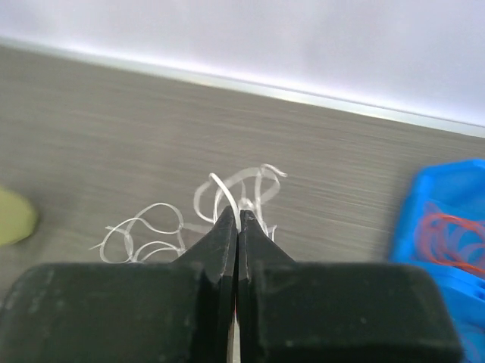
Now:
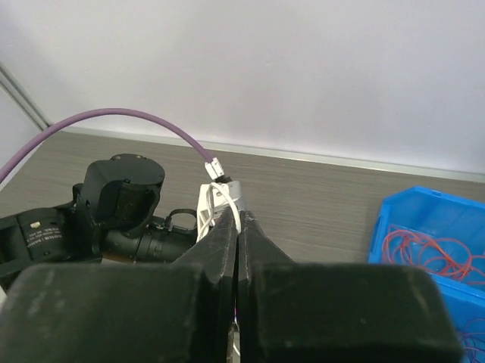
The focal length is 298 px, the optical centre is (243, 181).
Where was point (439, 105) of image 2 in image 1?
out of view
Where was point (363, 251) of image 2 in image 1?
[387, 230]
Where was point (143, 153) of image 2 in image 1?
[114, 85]
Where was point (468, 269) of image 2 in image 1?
out of view
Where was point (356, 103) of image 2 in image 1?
[408, 31]
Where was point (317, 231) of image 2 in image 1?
[332, 202]
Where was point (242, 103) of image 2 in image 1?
[246, 20]
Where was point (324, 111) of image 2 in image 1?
[359, 40]
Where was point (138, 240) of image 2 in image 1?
moved
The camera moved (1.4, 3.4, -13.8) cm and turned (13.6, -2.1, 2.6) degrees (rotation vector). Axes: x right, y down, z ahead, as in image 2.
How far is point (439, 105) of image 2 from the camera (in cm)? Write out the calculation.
Same point in image 1: out of view, so can't triangulate
Estimated depth: about 52.0 cm
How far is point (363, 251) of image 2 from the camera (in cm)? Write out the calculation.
Same point in image 1: (387, 230)
Lens distortion: small
Without the rotation = (387, 230) rotated by (-13.6, 2.1, -2.6) degrees = (415, 301)
Shift in x = 415 - 363 = 52 px
Pixels from centre = 415 - 243 = 172 px
Depth = (focal length * move right - pixels from centre * move ahead) / shift = (298 * 1.4 - 172 * (-13.8)) / 52 = (417.2 - (-2373.6)) / 52 = 2790.8 / 52 = 53.7 cm
